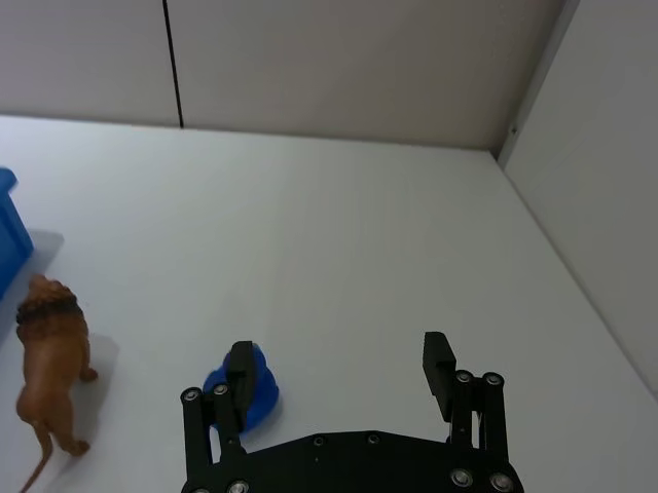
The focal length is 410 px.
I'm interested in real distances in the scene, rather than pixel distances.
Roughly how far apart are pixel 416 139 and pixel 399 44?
0.13m

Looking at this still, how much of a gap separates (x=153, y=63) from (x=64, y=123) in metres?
0.14

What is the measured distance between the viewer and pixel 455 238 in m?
0.42

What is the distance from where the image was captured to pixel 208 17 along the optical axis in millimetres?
446

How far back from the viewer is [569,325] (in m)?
0.35

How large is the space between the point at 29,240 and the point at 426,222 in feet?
1.21

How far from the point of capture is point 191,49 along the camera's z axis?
468mm

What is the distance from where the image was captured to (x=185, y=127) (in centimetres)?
53.3

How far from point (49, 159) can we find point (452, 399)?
19.07 inches

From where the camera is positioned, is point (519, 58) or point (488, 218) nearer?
point (488, 218)

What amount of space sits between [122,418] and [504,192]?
45.4cm

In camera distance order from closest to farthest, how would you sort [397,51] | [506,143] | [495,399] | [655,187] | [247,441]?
[495,399]
[247,441]
[655,187]
[397,51]
[506,143]

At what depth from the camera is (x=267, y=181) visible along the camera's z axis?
18.02 inches

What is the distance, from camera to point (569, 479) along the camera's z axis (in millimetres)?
256

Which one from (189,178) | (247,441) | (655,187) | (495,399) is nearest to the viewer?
(495,399)

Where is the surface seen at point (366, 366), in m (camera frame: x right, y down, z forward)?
(0.029, 0.088, 0.299)

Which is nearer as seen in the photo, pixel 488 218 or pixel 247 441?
pixel 247 441

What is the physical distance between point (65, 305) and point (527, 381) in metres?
0.32

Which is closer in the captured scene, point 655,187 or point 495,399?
point 495,399

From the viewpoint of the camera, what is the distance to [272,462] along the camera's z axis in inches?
4.17

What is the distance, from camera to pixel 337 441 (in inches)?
4.37

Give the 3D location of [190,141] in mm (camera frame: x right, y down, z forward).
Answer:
(-169, -132, 501)

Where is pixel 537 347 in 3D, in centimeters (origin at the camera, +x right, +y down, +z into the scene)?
(17.1, 8.2, 32.8)
